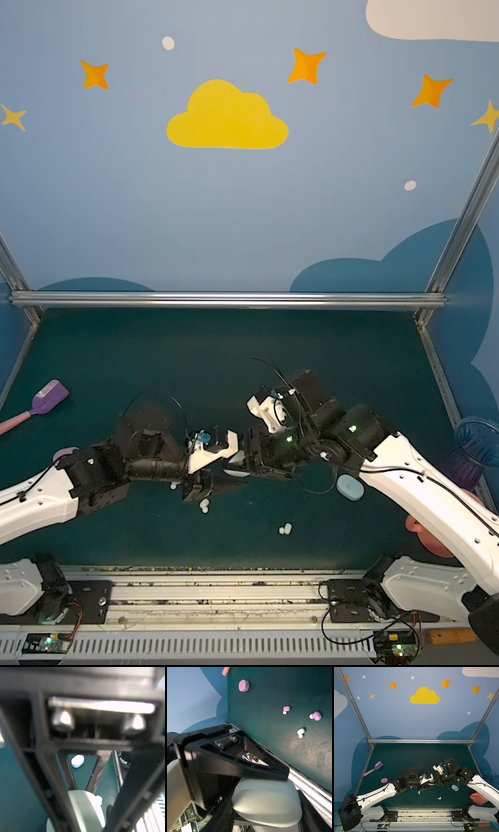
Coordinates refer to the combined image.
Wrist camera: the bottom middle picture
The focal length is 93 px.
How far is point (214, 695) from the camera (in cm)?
58.8
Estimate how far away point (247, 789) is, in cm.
7.6
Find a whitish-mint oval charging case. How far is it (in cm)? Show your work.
Position in the image: (266, 802)
Edge pixels: (232, 802), (300, 803)
Apparent size = sqrt((300 - 232)^2 + (803 - 802)^2) = 68 px
Real size: about 5.5 cm
Distance from the camera = focal length * real size / apparent size = 93 * 5.5 / 68 = 7.5 cm
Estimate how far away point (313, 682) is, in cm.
23.7
